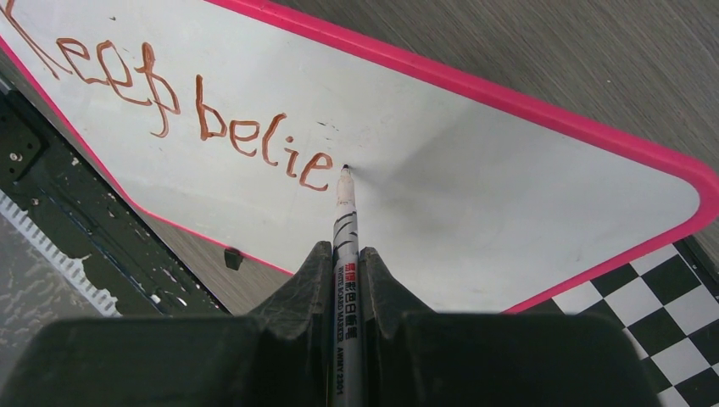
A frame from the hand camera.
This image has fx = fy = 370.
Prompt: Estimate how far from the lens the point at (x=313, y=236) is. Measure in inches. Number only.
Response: 10.6

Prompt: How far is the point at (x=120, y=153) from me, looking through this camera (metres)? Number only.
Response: 0.276

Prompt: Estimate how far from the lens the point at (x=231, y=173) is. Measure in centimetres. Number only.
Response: 23.7

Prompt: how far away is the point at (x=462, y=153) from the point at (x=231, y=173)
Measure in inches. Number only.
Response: 5.9

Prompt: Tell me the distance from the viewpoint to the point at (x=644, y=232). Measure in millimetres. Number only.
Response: 149

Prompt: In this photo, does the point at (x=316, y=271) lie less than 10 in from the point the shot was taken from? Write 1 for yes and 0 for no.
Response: 1

